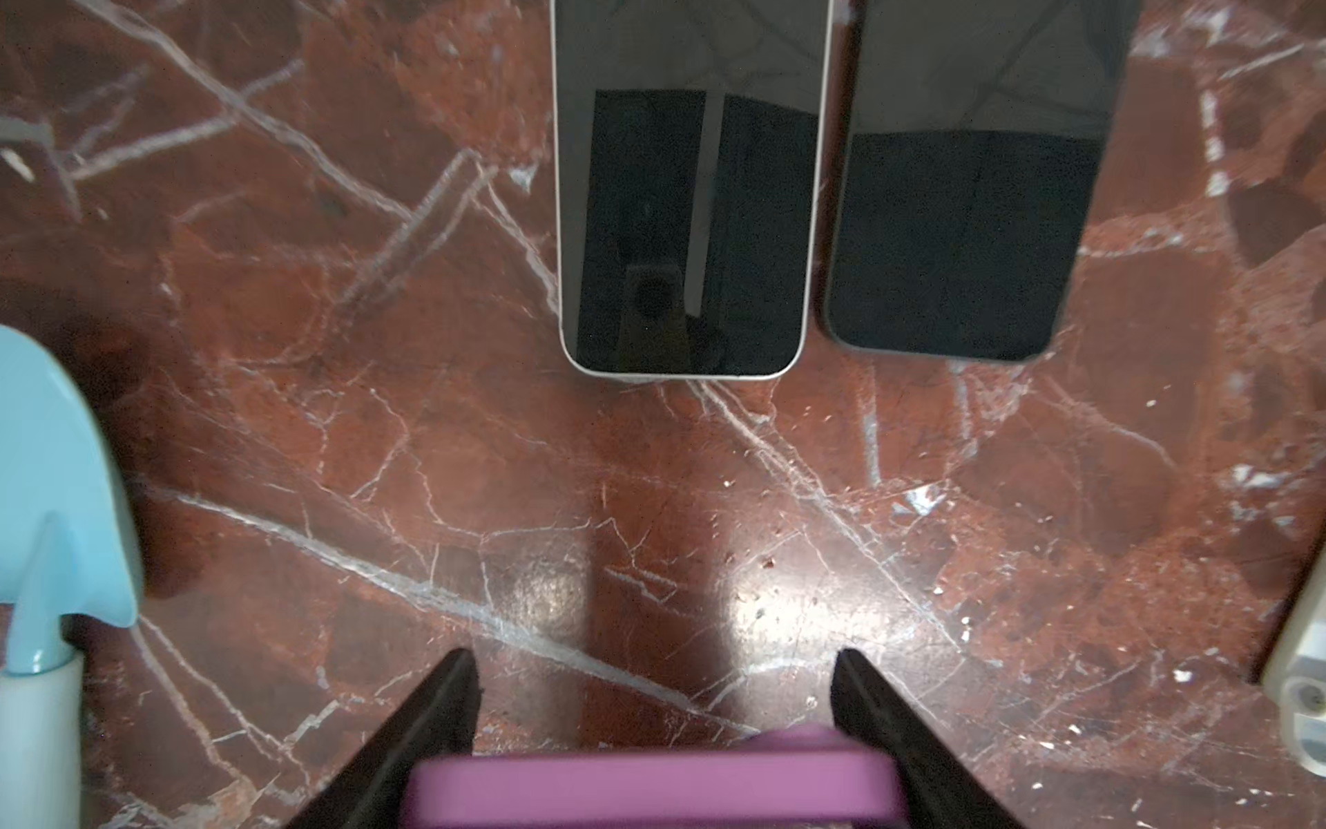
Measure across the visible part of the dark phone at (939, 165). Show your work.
Real span ≈ 7.1 cm
Edges: (846, 153), (1093, 186)
Span in the image = √((1093 − 846)² + (186 − 153)²) = 249 px
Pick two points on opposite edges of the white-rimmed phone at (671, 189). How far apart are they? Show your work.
Real span ≈ 7.2 cm
Edges: (557, 189), (818, 189)
Span in the image = 818 − 557 = 261 px
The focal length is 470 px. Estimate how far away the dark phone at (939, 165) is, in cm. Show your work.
Depth = focal length × real span ÷ span in the image = 470 × 7.1 ÷ 249 = 13.4 cm
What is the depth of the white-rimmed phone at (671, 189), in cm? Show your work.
Depth = focal length × real span ÷ span in the image = 470 × 7.2 ÷ 261 = 13.0 cm
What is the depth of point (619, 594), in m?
0.16
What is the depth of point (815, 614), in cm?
16.1
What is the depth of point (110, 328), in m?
0.14
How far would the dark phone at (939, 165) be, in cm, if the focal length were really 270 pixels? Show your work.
Depth = focal length × real span ÷ span in the image = 270 × 7.1 ÷ 249 = 7.7 cm
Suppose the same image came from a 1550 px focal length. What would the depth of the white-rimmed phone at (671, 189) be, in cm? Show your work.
Depth = focal length × real span ÷ span in the image = 1550 × 7.2 ÷ 261 = 42.8 cm
